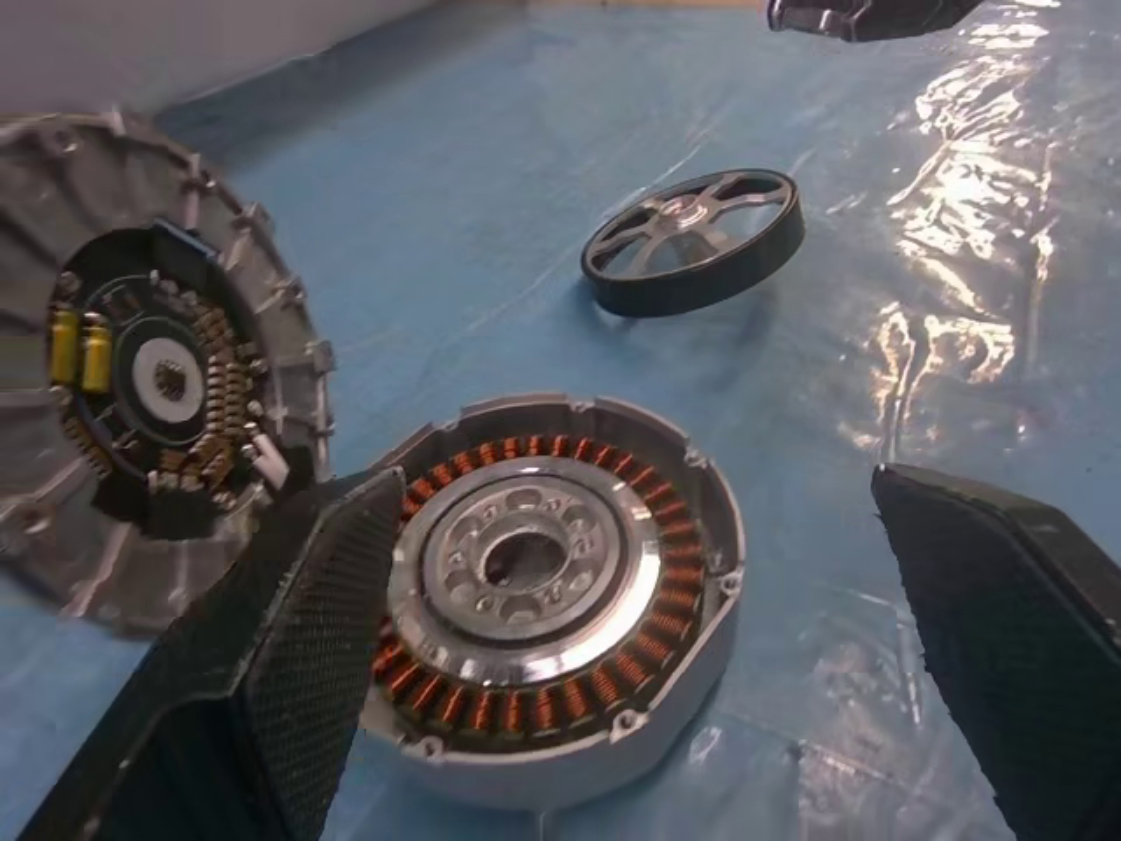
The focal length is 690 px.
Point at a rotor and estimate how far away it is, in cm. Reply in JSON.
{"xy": [683, 289], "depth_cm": 23.4}
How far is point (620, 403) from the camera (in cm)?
17.3
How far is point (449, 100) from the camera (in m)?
0.480
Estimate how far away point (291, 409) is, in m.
0.156
